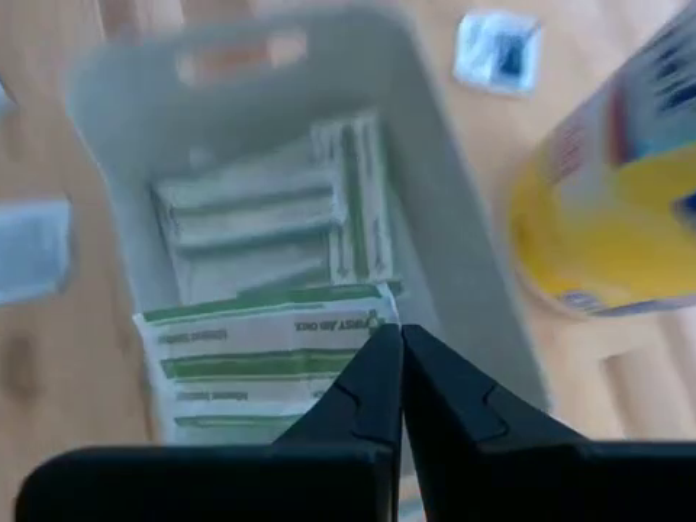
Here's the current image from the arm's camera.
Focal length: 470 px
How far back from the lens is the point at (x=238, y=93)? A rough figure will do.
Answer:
Around 22 cm.
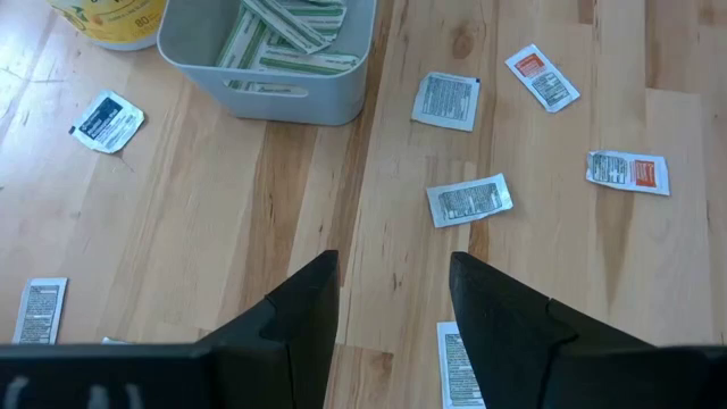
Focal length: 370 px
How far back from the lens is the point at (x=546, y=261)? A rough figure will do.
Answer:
Around 27 cm.
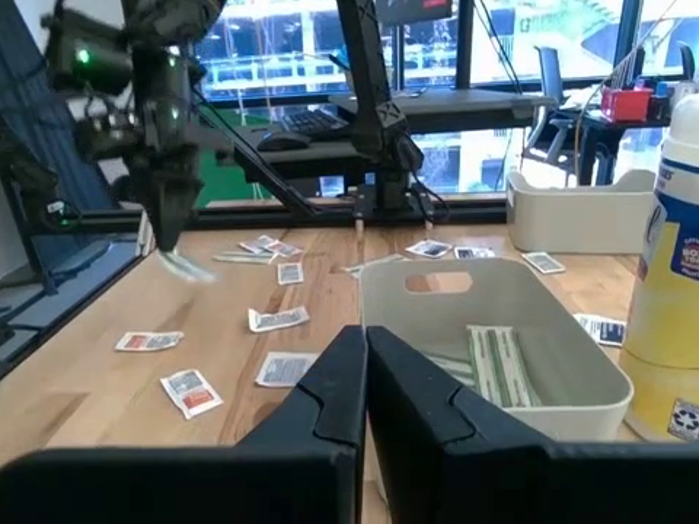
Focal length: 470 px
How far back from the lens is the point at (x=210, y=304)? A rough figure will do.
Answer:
Around 52 cm.
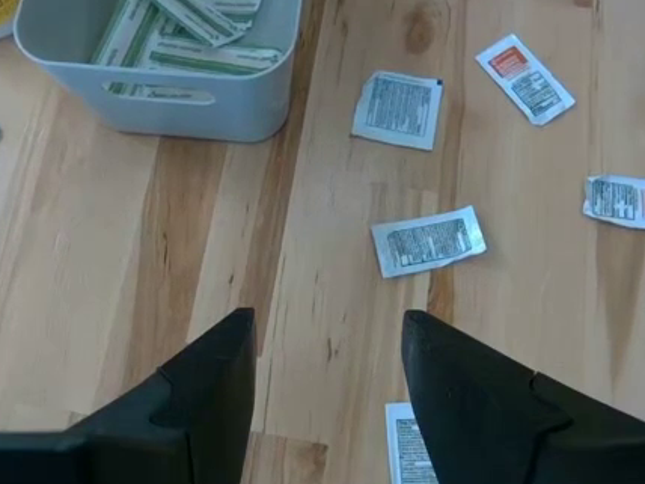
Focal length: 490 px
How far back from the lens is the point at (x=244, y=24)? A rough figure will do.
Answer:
Around 32 cm.
